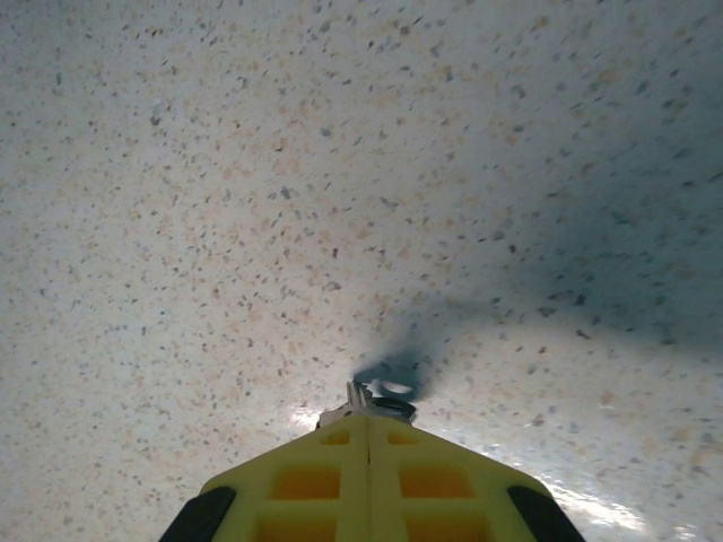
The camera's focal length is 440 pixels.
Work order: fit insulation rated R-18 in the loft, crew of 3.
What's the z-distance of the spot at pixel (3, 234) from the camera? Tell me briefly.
Depth: 23.3cm.
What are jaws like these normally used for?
Grasping and holding objects
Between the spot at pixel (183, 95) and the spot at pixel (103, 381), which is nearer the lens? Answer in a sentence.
The spot at pixel (183, 95) sits closer.
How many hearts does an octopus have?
An octopus has three hearts.
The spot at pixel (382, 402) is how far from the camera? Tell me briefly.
Approximately 15.2cm.
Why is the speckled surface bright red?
It isn't; it's pale.
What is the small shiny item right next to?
Gripper
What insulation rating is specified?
The specified insulation rating is R-18.
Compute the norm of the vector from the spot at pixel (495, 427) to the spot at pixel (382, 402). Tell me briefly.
3.8cm
